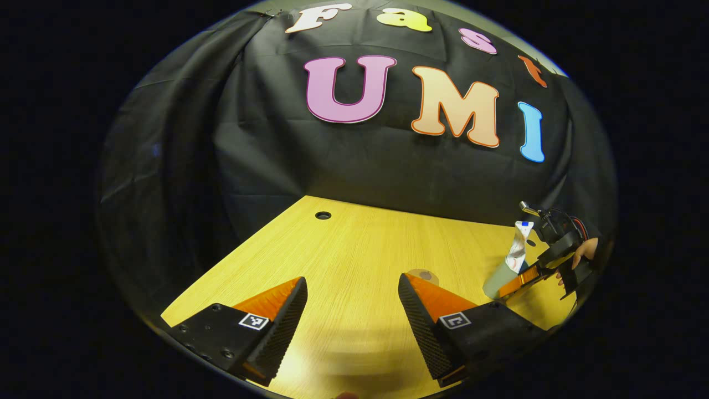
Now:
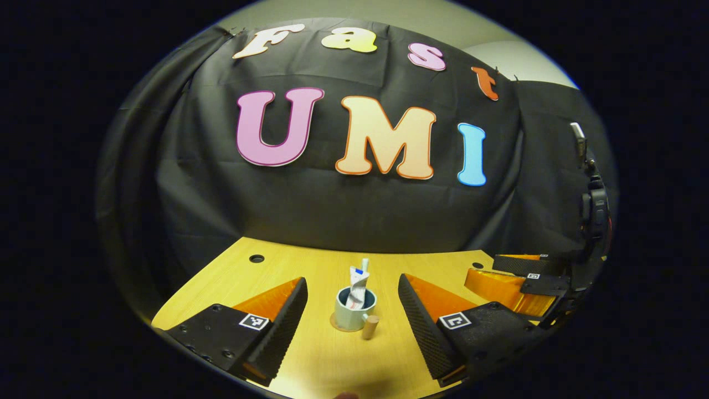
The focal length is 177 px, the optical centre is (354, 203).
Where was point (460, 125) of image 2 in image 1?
[519, 103]
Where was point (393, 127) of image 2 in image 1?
[462, 96]
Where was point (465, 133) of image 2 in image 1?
[524, 111]
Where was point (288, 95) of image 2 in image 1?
[360, 61]
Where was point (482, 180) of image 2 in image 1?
[541, 157]
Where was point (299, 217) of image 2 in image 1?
[371, 175]
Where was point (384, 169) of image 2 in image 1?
[456, 133]
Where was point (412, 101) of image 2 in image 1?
[475, 77]
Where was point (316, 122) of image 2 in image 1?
[390, 86]
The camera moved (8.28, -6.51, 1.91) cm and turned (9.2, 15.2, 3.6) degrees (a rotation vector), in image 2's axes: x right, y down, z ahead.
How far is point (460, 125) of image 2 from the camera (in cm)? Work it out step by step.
Match in image 1: (519, 103)
Lens distortion: too large to triangulate
Estimated depth ≈ 54.2 cm
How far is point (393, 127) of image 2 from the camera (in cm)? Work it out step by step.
Match in image 1: (462, 96)
Lens distortion: too large to triangulate
Estimated depth ≈ 52.5 cm
